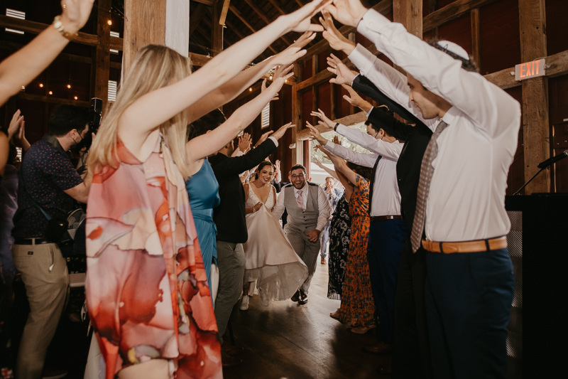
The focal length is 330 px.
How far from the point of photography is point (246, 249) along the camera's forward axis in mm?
3273

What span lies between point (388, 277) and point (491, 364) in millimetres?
1299

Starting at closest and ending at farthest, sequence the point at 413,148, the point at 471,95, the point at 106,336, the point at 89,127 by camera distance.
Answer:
the point at 106,336 → the point at 471,95 → the point at 413,148 → the point at 89,127

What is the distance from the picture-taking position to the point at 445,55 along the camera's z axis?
1.04 m

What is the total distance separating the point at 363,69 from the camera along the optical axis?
1.64m

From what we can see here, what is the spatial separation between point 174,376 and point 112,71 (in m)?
12.2

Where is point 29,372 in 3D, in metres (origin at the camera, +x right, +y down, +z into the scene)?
(-1.32, 0.95, 1.71)

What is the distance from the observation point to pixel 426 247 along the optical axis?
1.26 meters

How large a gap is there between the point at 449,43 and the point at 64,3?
131cm

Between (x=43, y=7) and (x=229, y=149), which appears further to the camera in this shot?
(x=43, y=7)

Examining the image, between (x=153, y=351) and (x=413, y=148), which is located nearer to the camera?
(x=153, y=351)

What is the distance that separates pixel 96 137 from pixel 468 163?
1.18 metres

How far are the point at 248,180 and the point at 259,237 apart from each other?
7.98ft

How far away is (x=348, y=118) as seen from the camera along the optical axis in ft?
23.9

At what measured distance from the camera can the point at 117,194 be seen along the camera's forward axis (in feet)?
2.84

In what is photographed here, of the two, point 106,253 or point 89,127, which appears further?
point 89,127

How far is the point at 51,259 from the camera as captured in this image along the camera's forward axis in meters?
1.79

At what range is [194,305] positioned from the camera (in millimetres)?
972

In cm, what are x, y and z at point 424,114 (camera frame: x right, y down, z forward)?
(57, -30, 133)

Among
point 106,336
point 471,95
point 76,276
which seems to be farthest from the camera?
point 76,276

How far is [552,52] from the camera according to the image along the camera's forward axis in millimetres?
4305

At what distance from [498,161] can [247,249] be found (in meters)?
2.49

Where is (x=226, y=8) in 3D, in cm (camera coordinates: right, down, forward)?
(-121, -384, 700)
